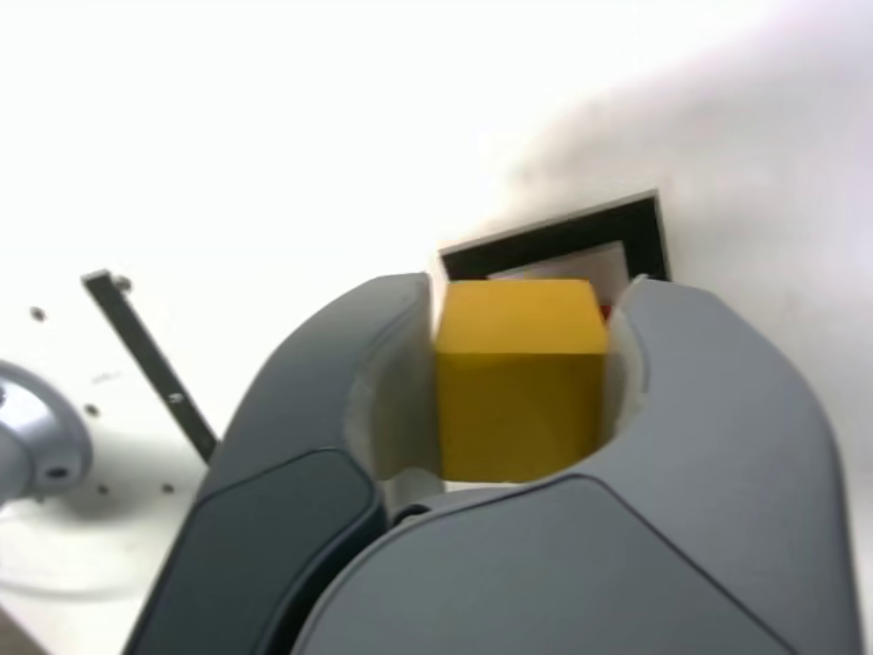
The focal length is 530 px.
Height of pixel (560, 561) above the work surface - 19.4 cm
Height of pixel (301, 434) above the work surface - 17.4 cm
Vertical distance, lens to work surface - 23.2 cm
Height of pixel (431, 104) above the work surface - 0.0 cm
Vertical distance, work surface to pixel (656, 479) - 18.3 cm
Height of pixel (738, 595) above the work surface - 19.6 cm
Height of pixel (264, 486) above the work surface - 18.3 cm
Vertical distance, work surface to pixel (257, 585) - 19.6 cm
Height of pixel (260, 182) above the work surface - 0.0 cm
